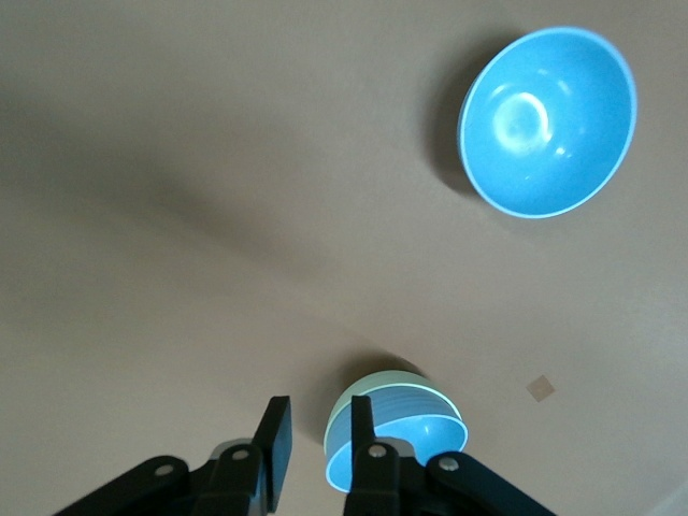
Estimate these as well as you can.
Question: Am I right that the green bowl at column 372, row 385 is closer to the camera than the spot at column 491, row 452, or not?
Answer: yep

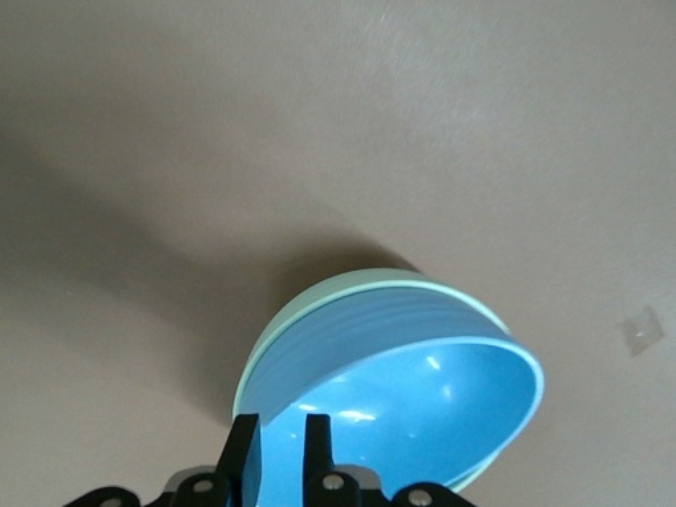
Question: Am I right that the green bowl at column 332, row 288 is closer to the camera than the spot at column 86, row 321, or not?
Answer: yep

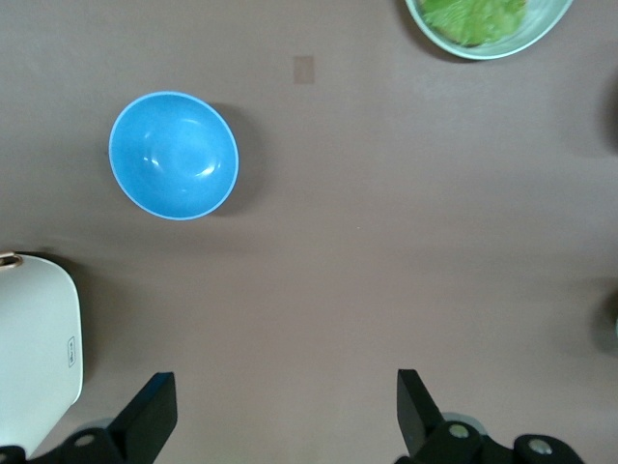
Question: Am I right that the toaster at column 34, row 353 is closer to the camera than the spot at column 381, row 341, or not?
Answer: yep

